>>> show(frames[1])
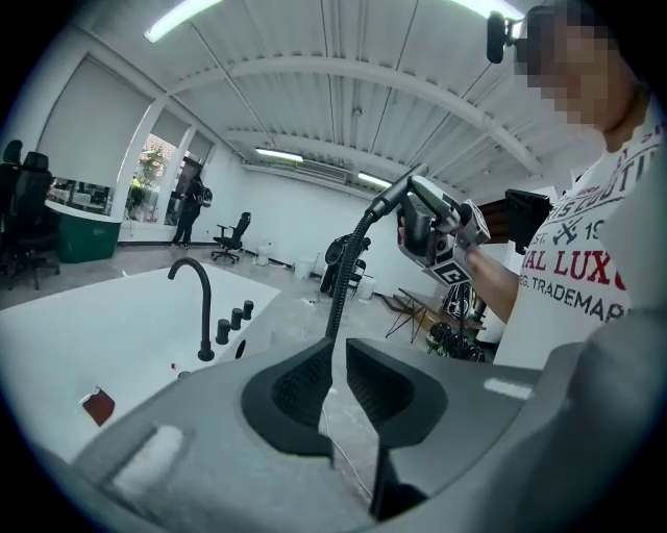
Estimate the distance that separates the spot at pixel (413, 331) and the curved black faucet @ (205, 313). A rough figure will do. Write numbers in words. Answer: Two hundred seventy-two centimetres.
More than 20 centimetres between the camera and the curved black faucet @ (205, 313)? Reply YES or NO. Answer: YES.
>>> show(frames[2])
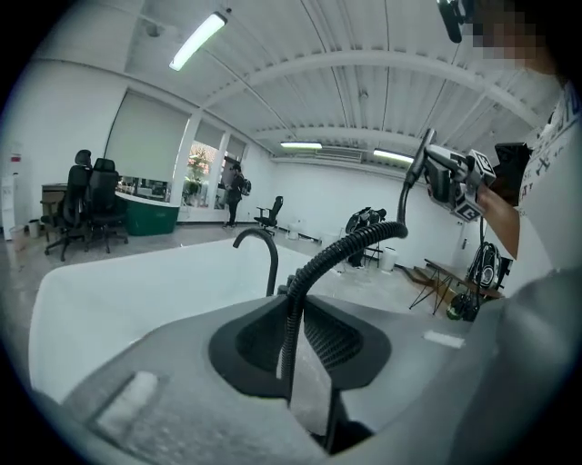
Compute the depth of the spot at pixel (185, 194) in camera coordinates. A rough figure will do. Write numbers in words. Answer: Two hundred sixty-seven centimetres.
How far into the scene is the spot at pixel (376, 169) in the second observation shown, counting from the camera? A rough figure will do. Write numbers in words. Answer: Three hundred twelve centimetres.
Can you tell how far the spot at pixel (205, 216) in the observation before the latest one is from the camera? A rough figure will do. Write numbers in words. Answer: Three hundred seventeen centimetres.
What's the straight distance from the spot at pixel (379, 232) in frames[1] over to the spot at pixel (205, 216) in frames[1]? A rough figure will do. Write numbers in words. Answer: Four hundred fifty centimetres.
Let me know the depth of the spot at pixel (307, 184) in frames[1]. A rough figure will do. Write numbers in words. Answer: Three hundred ninety-six centimetres.
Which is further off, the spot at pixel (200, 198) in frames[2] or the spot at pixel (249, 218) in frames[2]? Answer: The spot at pixel (249, 218) in frames[2].
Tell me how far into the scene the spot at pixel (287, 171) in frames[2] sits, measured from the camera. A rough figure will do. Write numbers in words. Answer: Four hundred fifty-two centimetres.
